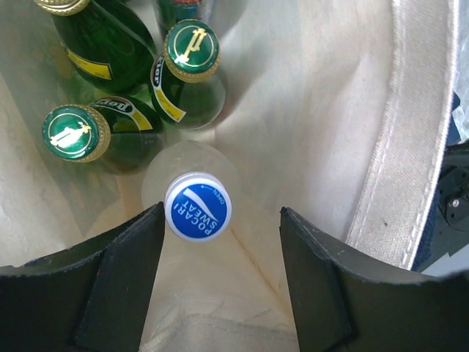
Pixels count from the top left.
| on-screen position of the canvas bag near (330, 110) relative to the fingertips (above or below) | above |
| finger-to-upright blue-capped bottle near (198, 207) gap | 25 millimetres |
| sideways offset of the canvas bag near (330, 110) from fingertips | right by 57 millimetres |
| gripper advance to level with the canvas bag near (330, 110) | 45 millimetres |
